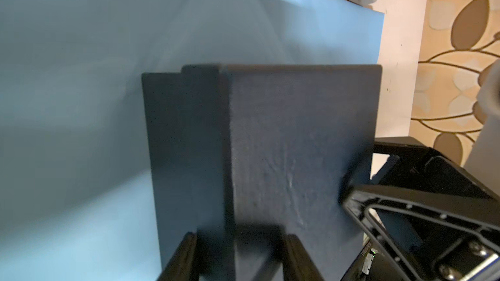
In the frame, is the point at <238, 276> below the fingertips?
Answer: yes
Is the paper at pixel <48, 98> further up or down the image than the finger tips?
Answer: up
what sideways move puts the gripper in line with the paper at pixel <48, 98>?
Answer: left 82mm
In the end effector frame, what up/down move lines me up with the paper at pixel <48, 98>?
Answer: up 55mm
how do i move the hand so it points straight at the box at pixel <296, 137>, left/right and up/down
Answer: right 23mm; up 41mm
